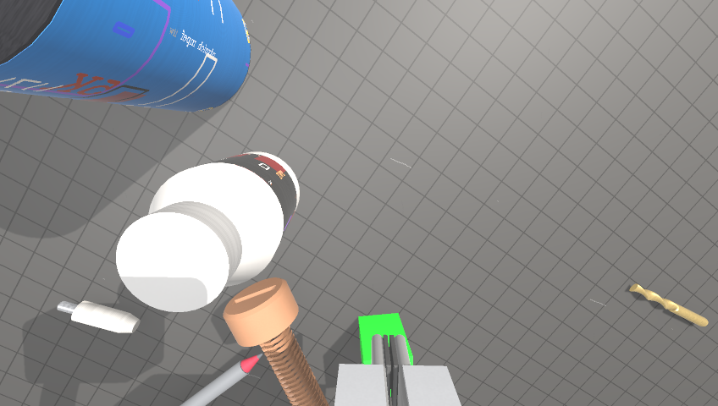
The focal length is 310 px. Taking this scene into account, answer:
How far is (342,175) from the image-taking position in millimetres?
186

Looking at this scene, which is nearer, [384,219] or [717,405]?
[384,219]

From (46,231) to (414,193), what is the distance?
21.7cm

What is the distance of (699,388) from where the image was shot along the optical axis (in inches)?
9.69

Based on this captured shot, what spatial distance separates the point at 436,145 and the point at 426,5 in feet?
0.245

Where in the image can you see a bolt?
[264,322]

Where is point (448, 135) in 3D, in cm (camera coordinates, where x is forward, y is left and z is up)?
(18.5, -5.3, 4.0)

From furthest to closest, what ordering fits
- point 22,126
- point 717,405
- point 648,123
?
point 717,405
point 648,123
point 22,126

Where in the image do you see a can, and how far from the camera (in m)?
(125, 51), 0.078 m

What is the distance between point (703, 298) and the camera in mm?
226

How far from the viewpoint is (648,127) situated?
19.3 centimetres

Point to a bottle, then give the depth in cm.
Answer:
(208, 231), 8.5 cm

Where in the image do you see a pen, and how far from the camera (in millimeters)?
[223, 382], 202 millimeters

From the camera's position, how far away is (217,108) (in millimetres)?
172

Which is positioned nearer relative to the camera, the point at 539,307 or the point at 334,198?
the point at 334,198

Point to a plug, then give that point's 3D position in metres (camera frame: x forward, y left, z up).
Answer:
(101, 316), at (0.184, 0.152, -0.067)

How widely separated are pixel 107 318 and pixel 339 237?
144mm

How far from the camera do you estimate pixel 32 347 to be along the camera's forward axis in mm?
197

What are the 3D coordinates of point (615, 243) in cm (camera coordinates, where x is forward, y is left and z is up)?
(21.0, -17.2, -2.7)

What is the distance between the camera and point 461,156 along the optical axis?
18.9 cm

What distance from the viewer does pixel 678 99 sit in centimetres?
19.0

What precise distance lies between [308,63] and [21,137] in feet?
0.524
